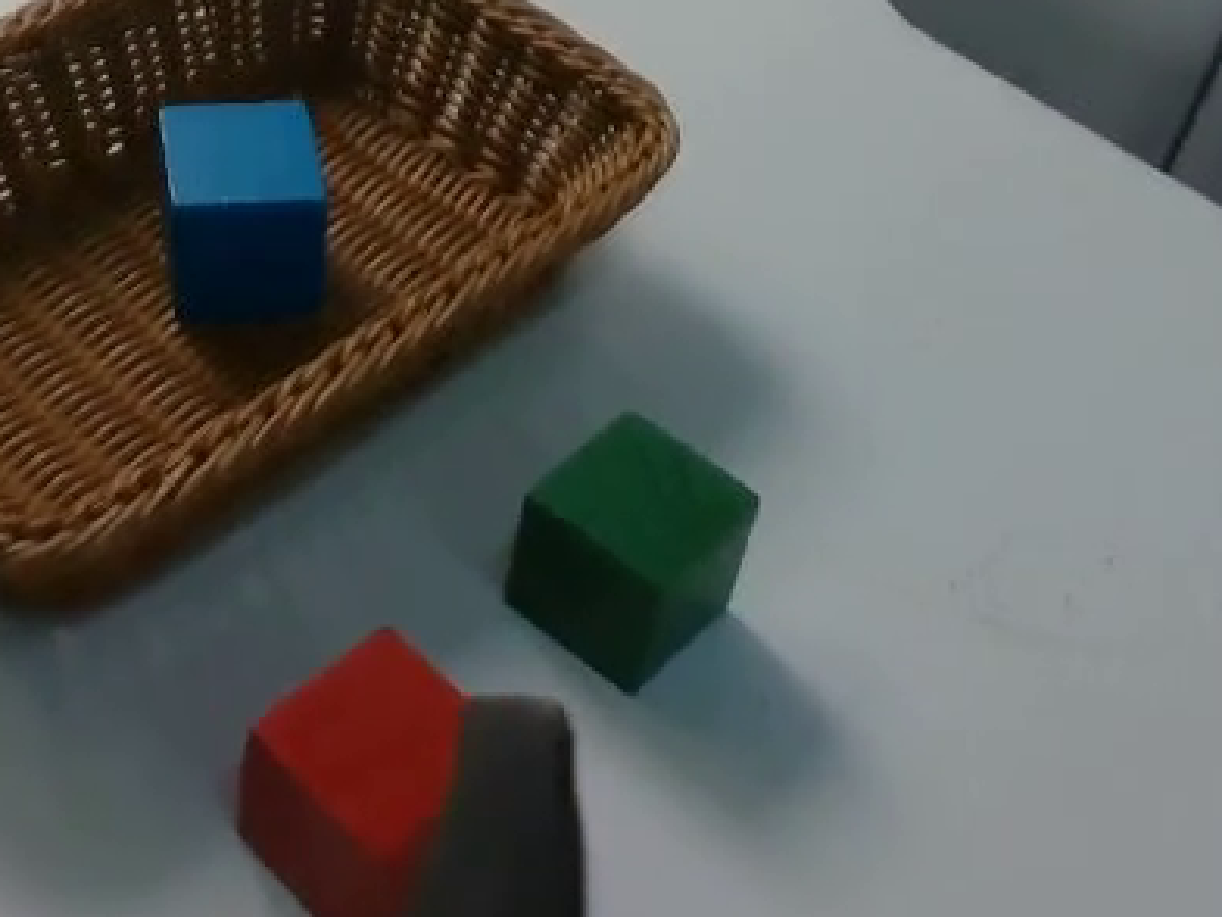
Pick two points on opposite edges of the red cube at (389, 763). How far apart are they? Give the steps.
Physical span ~ 6.7 cm
Edge pixels: (278, 875), (459, 694)
Span in pixels = sqrt((459 - 278)**2 + (875 - 694)**2) = 256 px
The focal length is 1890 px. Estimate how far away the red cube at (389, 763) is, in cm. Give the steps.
Depth = focal length * physical span / span in pixels = 1890 * 6.7 / 256 = 49.5 cm
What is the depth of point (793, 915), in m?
0.510
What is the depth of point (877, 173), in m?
0.753
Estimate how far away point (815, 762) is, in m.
0.546
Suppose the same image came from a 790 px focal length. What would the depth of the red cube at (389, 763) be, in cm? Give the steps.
Depth = focal length * physical span / span in pixels = 790 * 6.7 / 256 = 20.7 cm
